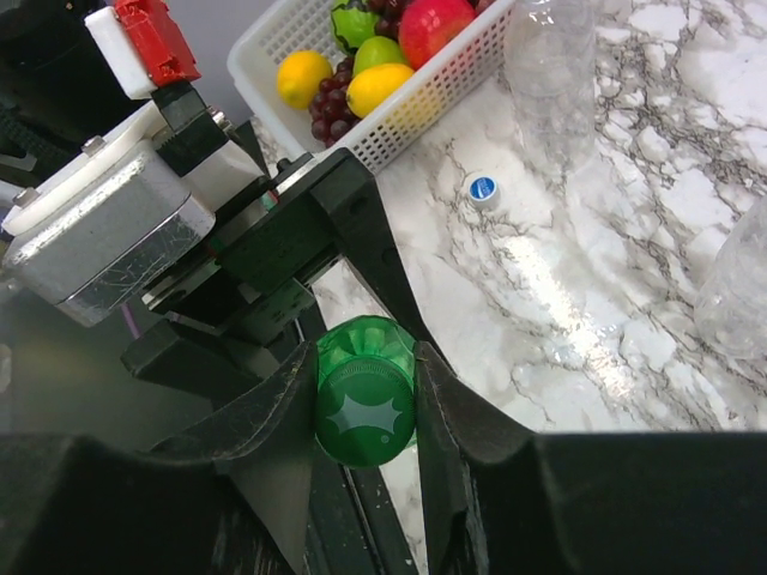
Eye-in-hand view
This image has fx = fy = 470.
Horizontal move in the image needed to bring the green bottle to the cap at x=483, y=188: right.
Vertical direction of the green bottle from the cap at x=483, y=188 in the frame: down
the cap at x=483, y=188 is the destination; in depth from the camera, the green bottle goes farther
